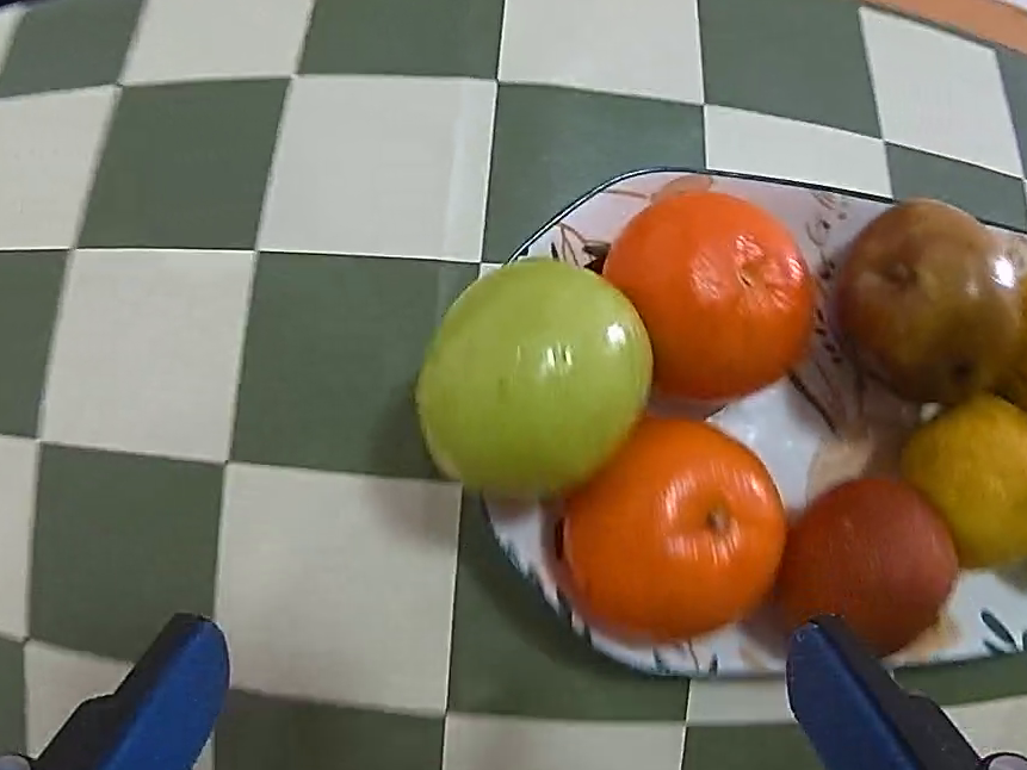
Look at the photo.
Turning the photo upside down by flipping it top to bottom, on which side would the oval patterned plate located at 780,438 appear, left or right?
right
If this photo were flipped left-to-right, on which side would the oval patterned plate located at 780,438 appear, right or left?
left
